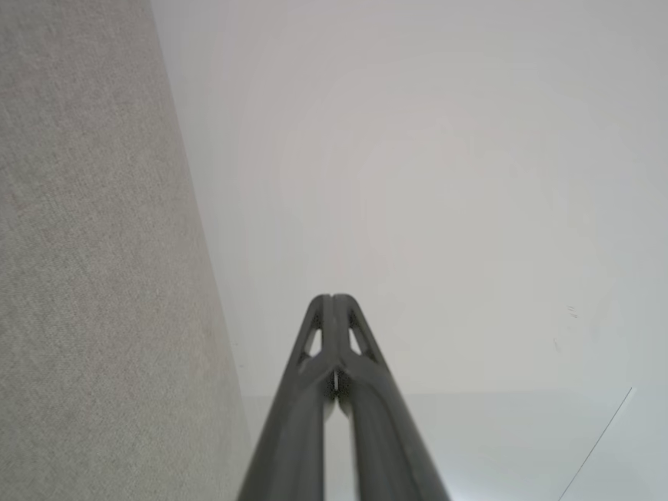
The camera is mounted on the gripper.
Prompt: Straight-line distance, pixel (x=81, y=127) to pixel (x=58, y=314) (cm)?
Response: 10.3

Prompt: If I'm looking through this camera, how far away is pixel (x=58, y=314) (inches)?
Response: 7.4

